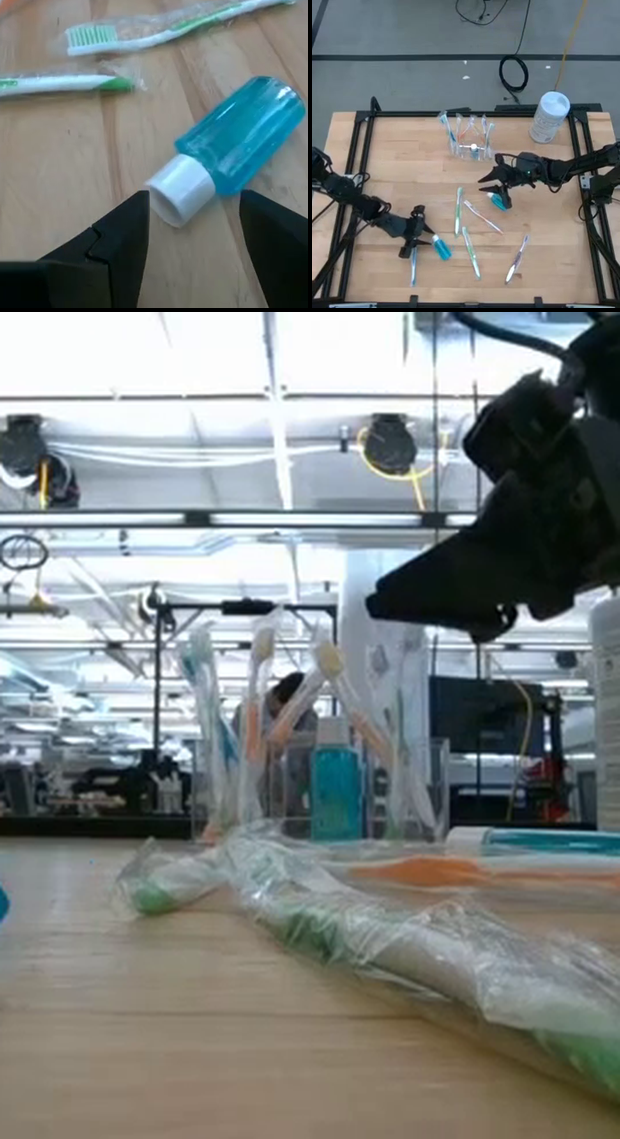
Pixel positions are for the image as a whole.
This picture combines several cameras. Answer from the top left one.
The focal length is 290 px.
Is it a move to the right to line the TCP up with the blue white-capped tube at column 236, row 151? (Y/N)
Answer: Y
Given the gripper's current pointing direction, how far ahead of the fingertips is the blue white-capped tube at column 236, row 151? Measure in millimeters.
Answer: 20 millimeters
